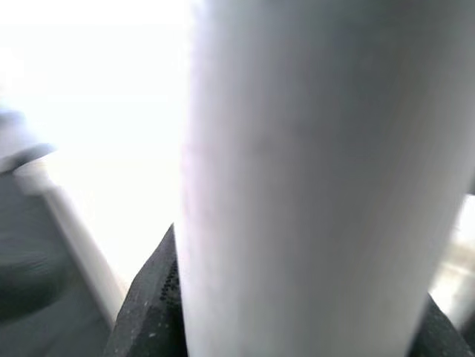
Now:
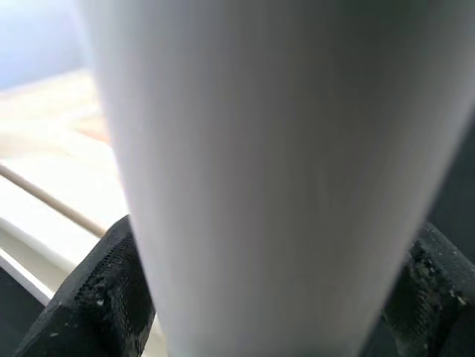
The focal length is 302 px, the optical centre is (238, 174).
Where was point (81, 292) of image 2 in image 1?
on the gripper
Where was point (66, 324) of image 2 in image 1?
on the gripper
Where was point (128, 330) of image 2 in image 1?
on the gripper
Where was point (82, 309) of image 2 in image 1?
on the gripper
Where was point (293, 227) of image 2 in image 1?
out of view
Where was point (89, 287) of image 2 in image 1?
on the gripper
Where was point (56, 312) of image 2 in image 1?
on the gripper
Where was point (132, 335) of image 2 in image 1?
on the gripper
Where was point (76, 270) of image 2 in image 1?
on the gripper
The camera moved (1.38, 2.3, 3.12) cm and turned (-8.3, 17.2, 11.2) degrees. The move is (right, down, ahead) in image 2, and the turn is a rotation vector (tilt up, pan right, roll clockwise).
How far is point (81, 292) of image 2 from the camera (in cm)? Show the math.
Match in image 1: it moves with the camera, so can't triangulate
Estimated depth ≈ 5.8 cm
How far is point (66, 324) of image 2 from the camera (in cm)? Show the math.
Match in image 1: it moves with the camera, so can't triangulate
Estimated depth ≈ 5.4 cm
